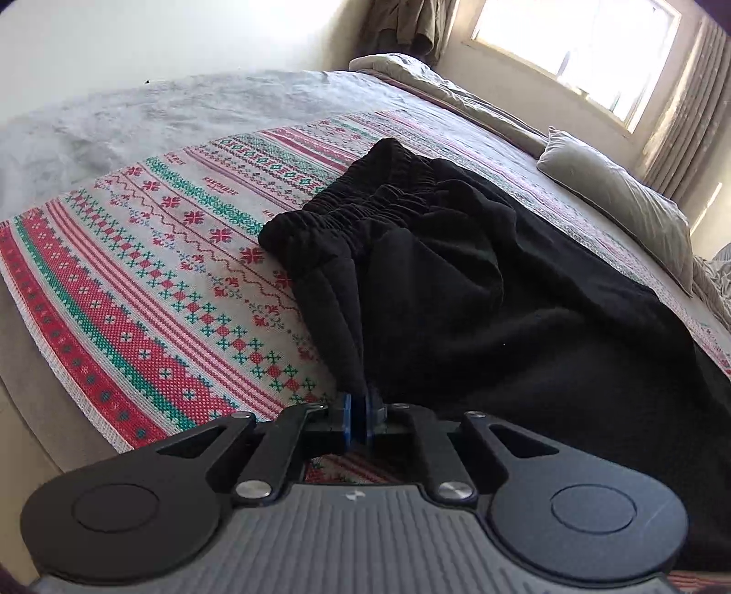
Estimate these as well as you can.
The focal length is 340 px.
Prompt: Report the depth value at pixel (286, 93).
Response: 488 millimetres

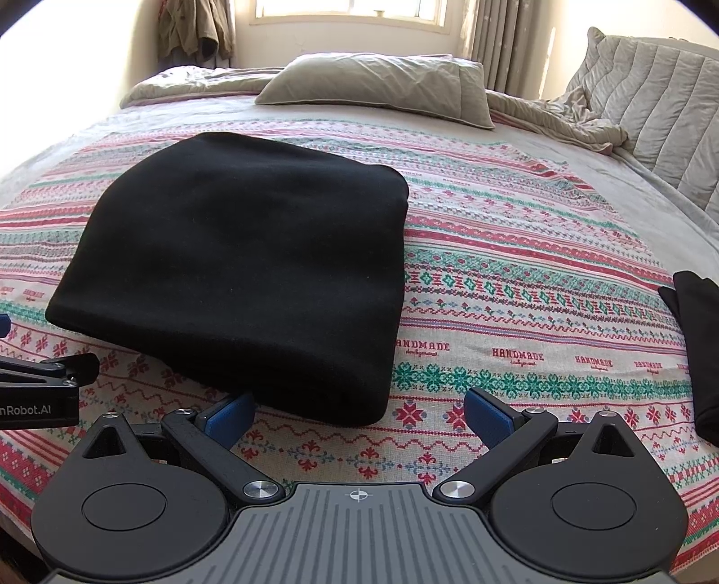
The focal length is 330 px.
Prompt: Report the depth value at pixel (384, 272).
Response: 196 millimetres

